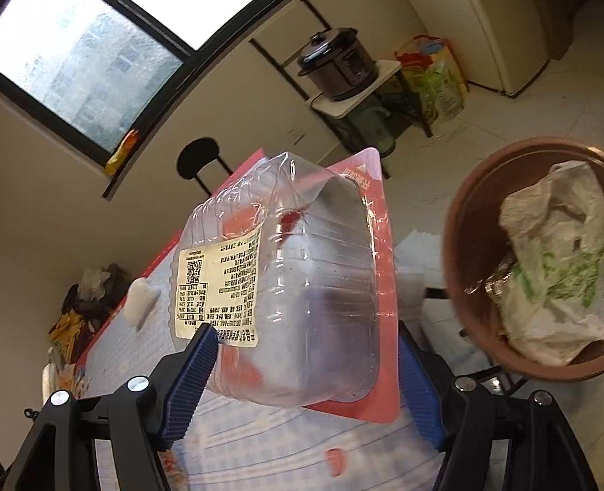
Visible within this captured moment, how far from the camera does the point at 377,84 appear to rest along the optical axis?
1.031 m

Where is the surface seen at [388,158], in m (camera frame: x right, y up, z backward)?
(0.441, 0.443, -1.411)

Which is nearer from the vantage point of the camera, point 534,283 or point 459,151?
point 534,283

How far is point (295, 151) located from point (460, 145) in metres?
0.850

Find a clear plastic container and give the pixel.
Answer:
(302, 293)

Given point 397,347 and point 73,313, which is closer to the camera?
point 397,347

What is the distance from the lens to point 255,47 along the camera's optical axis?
113.9 cm

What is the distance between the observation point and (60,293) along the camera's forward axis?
138.6cm

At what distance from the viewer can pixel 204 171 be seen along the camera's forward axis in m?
1.404

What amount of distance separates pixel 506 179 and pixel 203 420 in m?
0.489

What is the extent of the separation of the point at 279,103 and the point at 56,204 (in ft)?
4.346

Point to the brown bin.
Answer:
(555, 260)

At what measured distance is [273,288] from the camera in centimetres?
10.0

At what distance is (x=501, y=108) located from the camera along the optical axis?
3.490 feet

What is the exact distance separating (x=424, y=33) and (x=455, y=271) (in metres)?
1.717

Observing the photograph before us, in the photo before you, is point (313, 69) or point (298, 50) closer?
point (313, 69)

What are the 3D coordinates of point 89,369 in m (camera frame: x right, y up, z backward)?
(-0.780, -0.456, -0.798)

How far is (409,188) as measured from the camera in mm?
1234

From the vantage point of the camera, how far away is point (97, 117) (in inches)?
44.59
